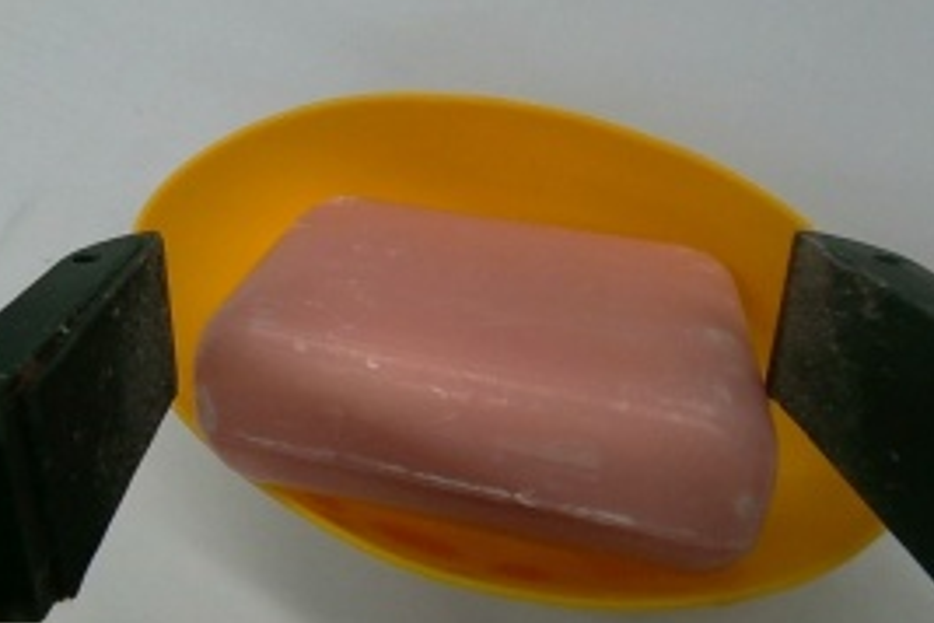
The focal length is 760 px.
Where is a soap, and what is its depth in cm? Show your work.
Position in the image: (487, 372)
Endpoints: (219, 315), (771, 425)
Apparent span = sqrt((771 - 219)^2 + (425 - 315)^2) = 563 px
Actual span ≈ 6.3 cm
Depth = focal length * actual span / apparent span = 760 * 6.3 / 563 = 8.5 cm
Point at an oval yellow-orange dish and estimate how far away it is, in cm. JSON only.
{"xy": [484, 155], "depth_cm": 14.1}
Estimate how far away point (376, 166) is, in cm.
14.7
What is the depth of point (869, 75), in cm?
18.0
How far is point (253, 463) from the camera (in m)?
0.091
